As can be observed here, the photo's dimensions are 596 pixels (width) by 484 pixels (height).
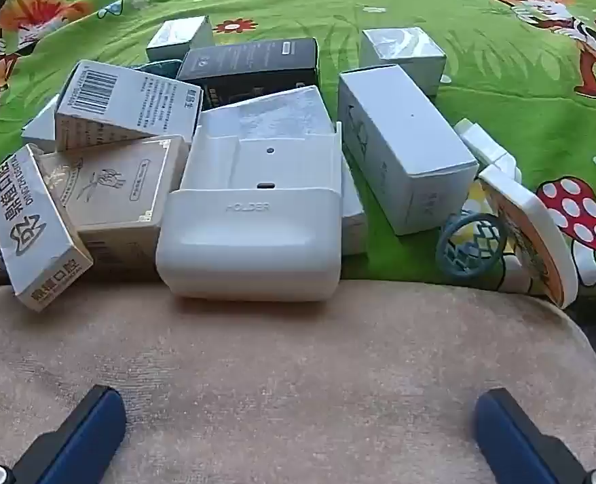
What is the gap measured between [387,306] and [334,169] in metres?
0.065

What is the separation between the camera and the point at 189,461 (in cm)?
9.2

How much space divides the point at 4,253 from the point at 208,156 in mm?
98

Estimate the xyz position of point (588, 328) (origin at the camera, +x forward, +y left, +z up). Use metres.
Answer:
(0.184, -0.158, -0.044)

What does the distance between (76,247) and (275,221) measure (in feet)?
0.232

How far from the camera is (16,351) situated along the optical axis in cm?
12.4

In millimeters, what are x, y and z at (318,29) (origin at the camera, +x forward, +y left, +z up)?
(320, -17, 180)

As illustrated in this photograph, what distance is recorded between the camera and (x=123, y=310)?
141 mm

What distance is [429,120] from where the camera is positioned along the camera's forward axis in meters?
0.185

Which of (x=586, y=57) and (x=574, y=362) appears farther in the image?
(x=586, y=57)

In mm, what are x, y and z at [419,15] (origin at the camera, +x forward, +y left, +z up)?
(331, -109, 209)

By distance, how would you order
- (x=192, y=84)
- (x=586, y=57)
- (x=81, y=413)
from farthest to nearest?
(x=586, y=57), (x=192, y=84), (x=81, y=413)

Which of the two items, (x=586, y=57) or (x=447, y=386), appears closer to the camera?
(x=447, y=386)

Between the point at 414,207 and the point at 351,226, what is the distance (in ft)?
0.117

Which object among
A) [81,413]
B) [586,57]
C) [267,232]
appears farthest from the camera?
[586,57]

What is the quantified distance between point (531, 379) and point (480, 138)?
5.41 inches

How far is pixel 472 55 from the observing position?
288 mm

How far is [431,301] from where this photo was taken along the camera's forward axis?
151 mm

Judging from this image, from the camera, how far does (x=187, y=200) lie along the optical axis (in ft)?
0.474

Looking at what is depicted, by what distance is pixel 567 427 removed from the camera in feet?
0.319

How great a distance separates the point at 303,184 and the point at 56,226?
0.329ft

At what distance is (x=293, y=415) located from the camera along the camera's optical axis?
0.344 feet
